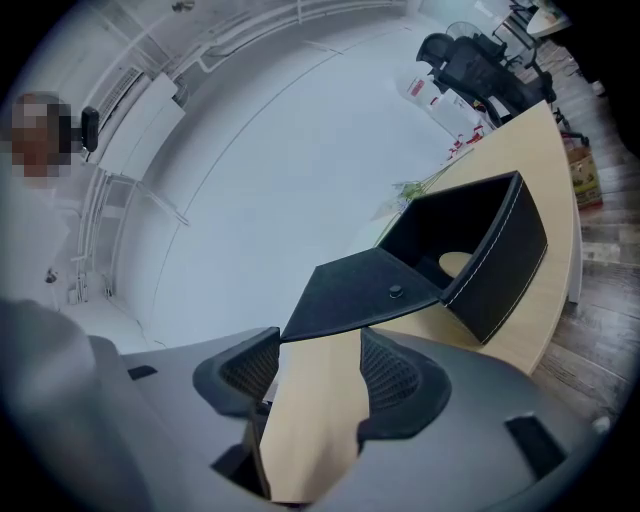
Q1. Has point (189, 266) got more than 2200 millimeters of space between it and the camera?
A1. no

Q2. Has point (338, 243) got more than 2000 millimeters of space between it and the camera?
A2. no

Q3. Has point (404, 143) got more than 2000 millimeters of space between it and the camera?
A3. no

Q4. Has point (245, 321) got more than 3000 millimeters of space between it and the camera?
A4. no

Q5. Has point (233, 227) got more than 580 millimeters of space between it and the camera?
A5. yes

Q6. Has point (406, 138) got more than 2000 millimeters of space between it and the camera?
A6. no

